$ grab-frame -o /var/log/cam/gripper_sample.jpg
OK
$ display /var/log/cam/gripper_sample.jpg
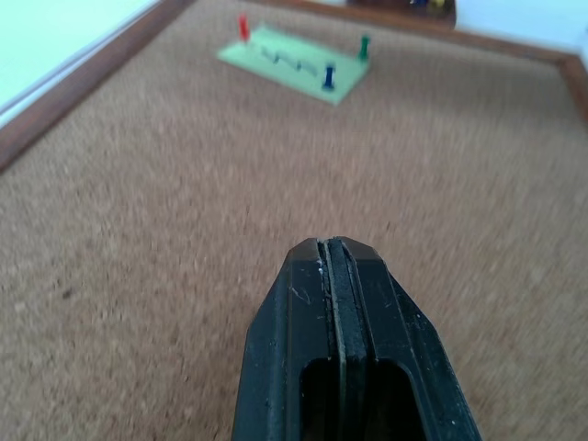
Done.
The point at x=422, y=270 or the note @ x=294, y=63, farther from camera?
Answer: The note @ x=294, y=63
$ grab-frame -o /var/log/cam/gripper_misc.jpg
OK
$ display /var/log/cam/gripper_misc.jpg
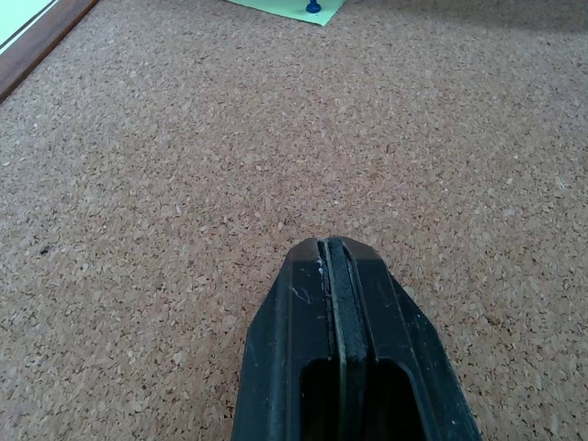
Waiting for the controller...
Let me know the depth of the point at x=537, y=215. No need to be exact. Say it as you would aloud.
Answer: Five inches
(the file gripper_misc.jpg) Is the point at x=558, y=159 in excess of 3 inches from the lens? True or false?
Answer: True
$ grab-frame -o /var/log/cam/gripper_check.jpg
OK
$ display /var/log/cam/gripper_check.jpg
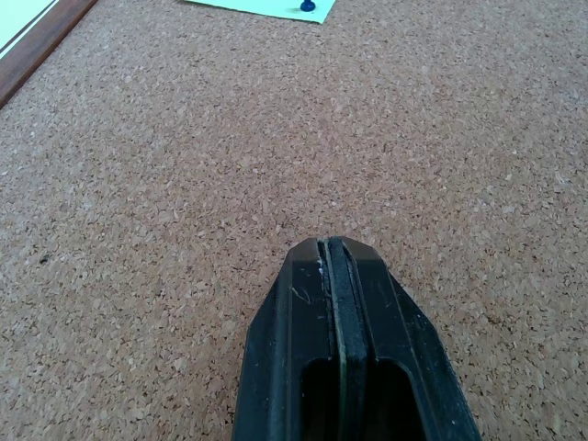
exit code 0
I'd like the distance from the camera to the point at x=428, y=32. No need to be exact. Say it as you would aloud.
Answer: Seven inches
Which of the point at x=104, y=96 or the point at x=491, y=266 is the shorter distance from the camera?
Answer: The point at x=491, y=266
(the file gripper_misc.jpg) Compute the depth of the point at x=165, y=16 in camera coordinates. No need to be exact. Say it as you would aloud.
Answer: Seven inches
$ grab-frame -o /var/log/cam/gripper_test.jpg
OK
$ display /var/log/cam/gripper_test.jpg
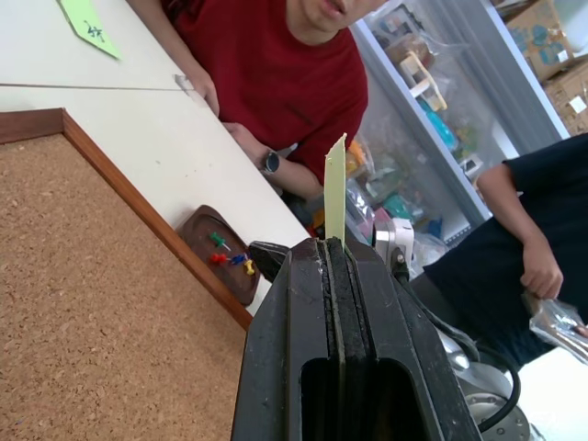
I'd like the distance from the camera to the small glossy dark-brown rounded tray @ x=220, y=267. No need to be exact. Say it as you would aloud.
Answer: Twelve inches
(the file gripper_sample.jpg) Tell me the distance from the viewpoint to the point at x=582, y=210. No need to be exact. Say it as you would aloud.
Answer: Seven inches
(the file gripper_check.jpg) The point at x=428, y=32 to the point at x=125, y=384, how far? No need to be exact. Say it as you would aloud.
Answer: Seven inches
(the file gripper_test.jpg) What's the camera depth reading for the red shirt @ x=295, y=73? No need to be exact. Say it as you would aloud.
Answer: Twenty-nine inches
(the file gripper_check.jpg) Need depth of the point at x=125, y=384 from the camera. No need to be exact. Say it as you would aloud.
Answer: Four inches
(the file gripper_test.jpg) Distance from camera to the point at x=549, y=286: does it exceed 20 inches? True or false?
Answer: True
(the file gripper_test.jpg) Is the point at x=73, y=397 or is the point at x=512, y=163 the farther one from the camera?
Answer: The point at x=512, y=163
